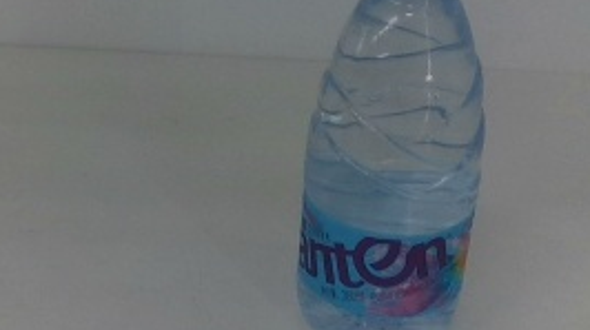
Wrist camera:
The range from the camera to point <526, 220> is 50.6 cm.
The depth of point <511, 176> is 54.3 cm.
The z-distance from the camera to point <411, 102> is 35.0 cm.
Out of point <156, 136> and point <449, 98>, closest to the camera is point <449, 98>.
In the depth comparison of point <302, 147> and point <136, 40>, the closer one is point <302, 147>.
Point <302, 147> and point <511, 176> sit about 11.3 cm from each other.
